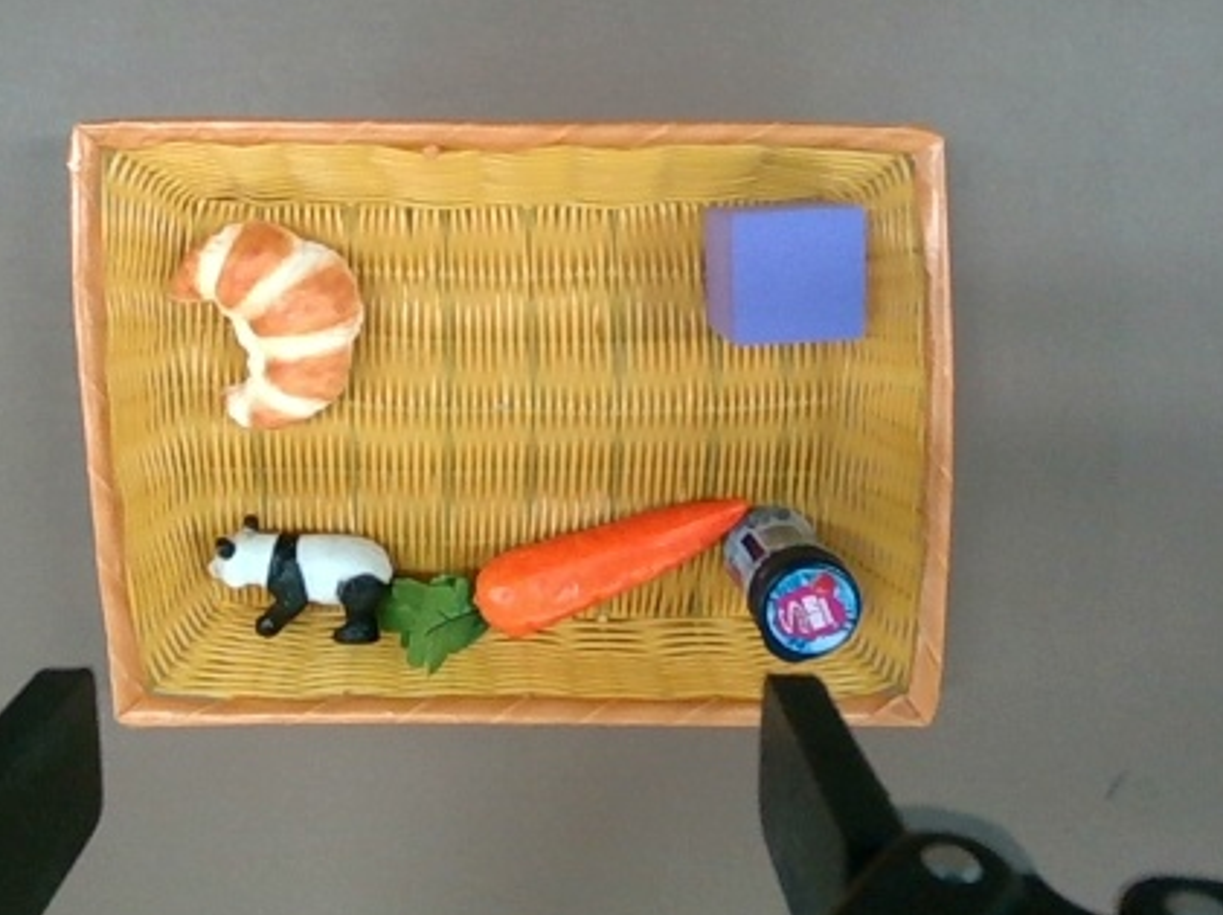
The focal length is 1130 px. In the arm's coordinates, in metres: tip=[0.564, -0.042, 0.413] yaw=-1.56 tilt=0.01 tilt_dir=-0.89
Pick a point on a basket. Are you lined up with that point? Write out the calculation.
Basket: pixel (544, 387)
Going straight down, the gripper lands at: (472, 374)
Gap right in the picture ≈ 0.036 m
Gap up in the picture ≈ -0.007 m
Picture right, in the arm's axes = (cos(yaw), sin(yaw)) = (cos(-1.56), sin(-1.56)) = (0.011, -1.000)
Picture up, in the arm's axes = (-sin(yaw), cos(yaw)) = (1.000, 0.011)
Move = gap right * picture right + gap up * picture up = 0.036 * (0.011, -1.000) + (-0.007) * (1.000, 0.011) = (-0.007, -0.036) m
Goal = tip + move = (0.564, -0.042) + (-0.007, -0.036) = (0.557, -0.078) m
Distance to move = sqrt((-0.007)^2 + (-0.036)^2) = 0.037 m
Lined up (within 0.02 m)? 0.037 >= 0.02, so no
